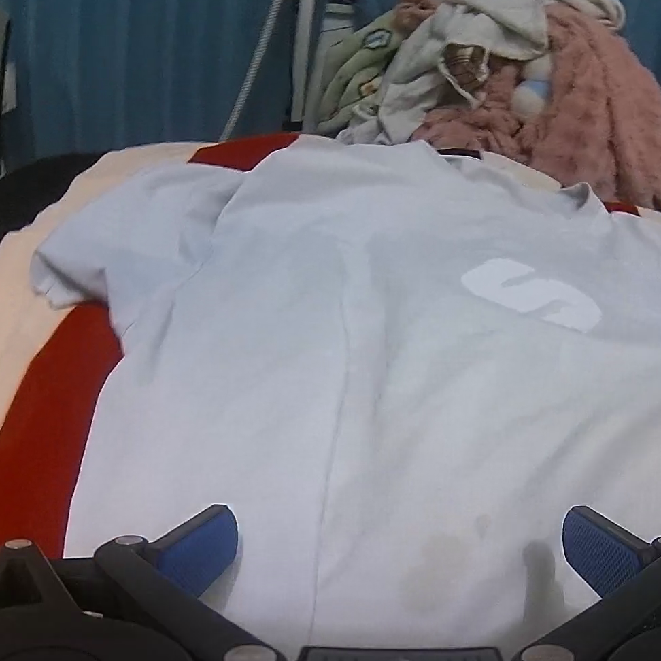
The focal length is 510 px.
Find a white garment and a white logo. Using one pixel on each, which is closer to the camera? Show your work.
White garment: pixel (398, 355), depth ≈ 27.4 cm
White logo: pixel (534, 294), depth ≈ 34.6 cm
Comparison: 27.4 < 34.6
Closer: white garment
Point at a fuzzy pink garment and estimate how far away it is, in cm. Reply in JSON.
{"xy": [602, 131], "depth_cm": 88.4}
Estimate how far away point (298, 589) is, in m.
0.17
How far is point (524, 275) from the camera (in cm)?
36.2
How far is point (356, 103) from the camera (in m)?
1.10
